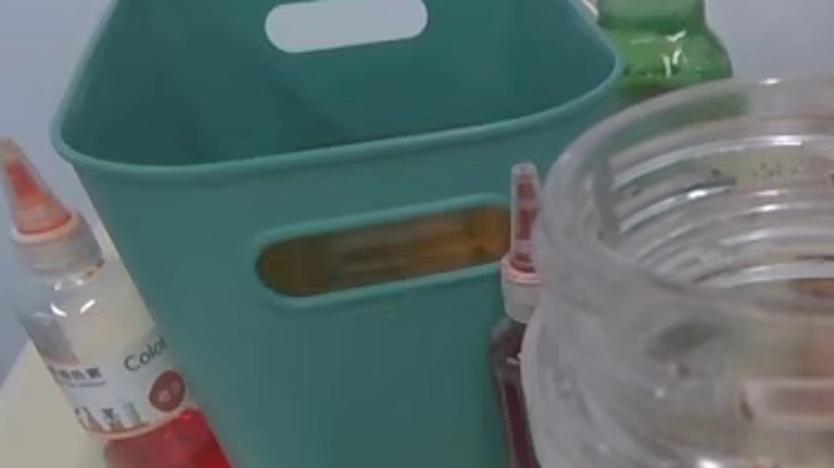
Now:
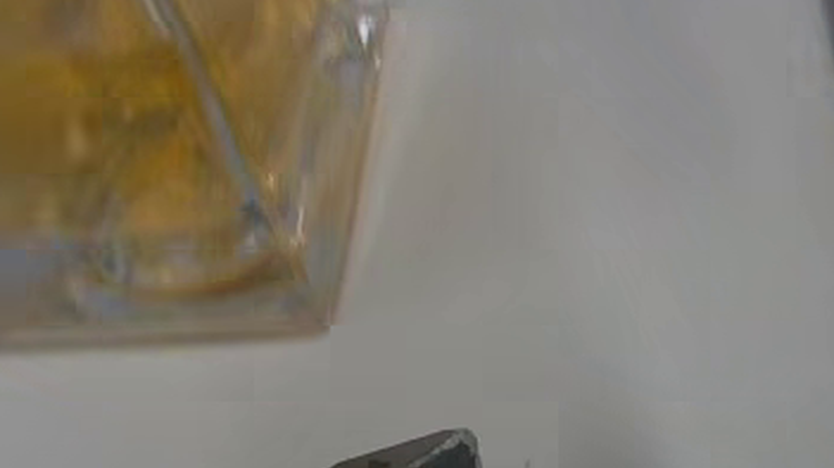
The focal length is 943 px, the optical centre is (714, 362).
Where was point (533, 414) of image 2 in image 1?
out of view
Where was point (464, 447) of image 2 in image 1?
out of view
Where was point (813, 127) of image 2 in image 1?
out of view
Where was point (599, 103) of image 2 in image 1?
out of view
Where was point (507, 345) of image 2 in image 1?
out of view
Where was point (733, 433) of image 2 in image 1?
out of view
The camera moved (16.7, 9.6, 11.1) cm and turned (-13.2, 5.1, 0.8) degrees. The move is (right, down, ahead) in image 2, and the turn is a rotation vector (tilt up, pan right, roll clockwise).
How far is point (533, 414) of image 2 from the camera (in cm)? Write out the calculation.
Match in image 1: out of view, so can't triangulate
Estimated depth ≈ 13.6 cm
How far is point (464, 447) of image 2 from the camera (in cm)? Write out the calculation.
Match in image 1: out of view, so can't triangulate
Estimated depth ≈ 10.3 cm
